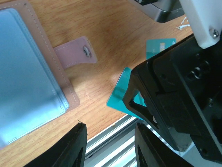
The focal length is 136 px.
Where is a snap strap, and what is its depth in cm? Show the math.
Pixel: (74, 53)
Edges: (70, 41), (79, 63)
Apparent size = sqrt((79 - 70)^2 + (63 - 41)^2) = 24 px
True size: about 2.1 cm
Depth = focal length * true size / apparent size = 136 * 2.1 / 24 = 11.9 cm
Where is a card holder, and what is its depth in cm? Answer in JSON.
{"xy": [27, 80], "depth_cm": 11.2}
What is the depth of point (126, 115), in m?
0.193
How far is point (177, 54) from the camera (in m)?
0.065
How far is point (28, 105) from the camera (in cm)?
11.6
